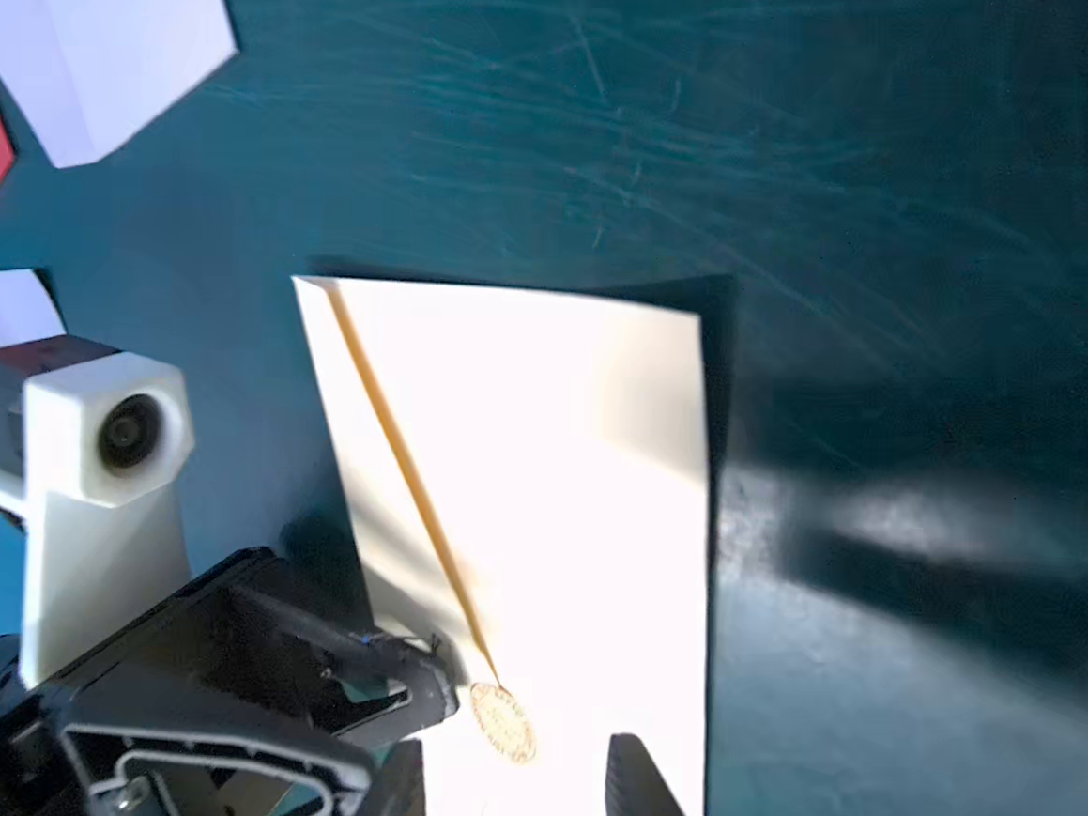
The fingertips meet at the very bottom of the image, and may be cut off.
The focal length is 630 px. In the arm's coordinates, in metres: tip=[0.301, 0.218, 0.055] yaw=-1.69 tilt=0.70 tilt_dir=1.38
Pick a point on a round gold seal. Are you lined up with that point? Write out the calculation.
Round gold seal: at (502, 721)
Spot straight below the gripper: (651, 621)
Gap right in the picture: about -0.040 m
Gap up in the picture: about -0.055 m
Picture right, in the arm's axes = (cos(yaw), sin(yaw)) = (cos(-1.69), sin(-1.69)) = (-0.119, -0.993)
Picture up, in the arm's axes = (-sin(yaw), cos(yaw)) = (0.993, -0.119)
Move = gap right * picture right + gap up * picture up = -0.040 * (-0.119, -0.993) + (-0.055) * (0.993, -0.119) = (-0.050, 0.046) m
Target = tip + move = (0.301, 0.218) + (-0.050, 0.046) = (0.251, 0.264) m
Length of the move = sqrt((-0.050)^2 + 0.046^2) = 0.068 m
Lined up (within 0.02 m)? 0.068 >= 0.02, so no
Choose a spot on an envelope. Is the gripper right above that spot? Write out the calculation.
Envelope: at (577, 483)
Spot straight below the gripper: (651, 621)
Gap right in the picture: about -0.018 m
Gap up in the picture: about 0.024 m
Picture right, in the arm's axes = (cos(yaw), sin(yaw)) = (cos(-1.69), sin(-1.69)) = (-0.119, -0.993)
Picture up, in the arm's axes = (-sin(yaw), cos(yaw)) = (0.993, -0.119)
Move = gap right * picture right + gap up * picture up = -0.018 * (-0.119, -0.993) + 0.024 * (0.993, -0.119) = (0.026, 0.015) m
Target = tip + move = (0.301, 0.218) + (0.026, 0.015) = (0.327, 0.233) m
Length of the move = sqrt(0.026^2 + 0.015^2) = 0.030 m
Lined up (within 0.02 m)? 0.030 >= 0.02, so no
